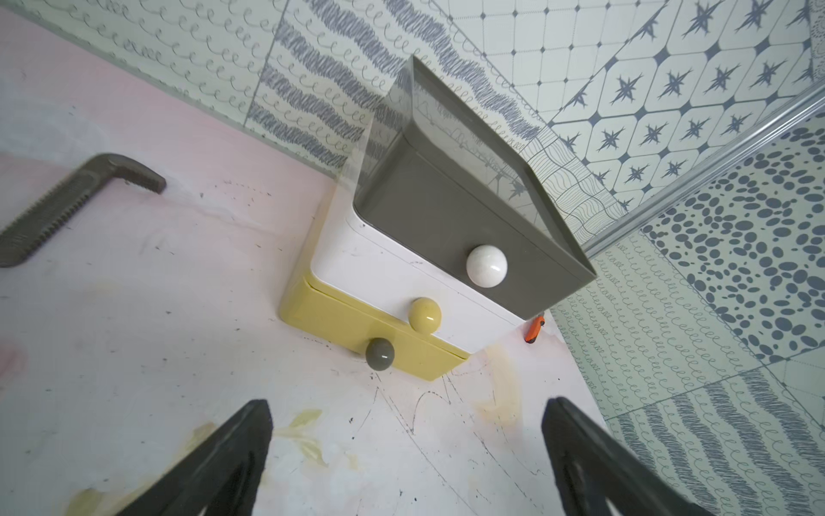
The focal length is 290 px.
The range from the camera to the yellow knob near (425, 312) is 23.8 cm.
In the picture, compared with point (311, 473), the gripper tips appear higher.
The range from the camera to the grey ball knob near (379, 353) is 27.4 cm.
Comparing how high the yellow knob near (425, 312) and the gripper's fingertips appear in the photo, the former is higher.
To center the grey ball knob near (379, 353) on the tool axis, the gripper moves 2.6 cm to the left and 11.6 cm down.
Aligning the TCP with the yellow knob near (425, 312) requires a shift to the right.
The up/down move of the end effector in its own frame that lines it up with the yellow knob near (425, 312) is 6.2 cm down.
